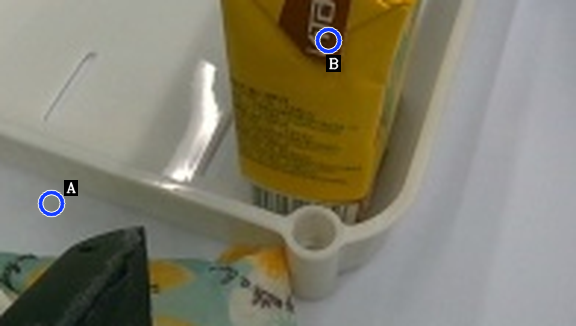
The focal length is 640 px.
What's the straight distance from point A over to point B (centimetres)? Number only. 13.3
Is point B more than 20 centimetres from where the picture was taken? no
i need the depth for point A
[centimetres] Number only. 22.5
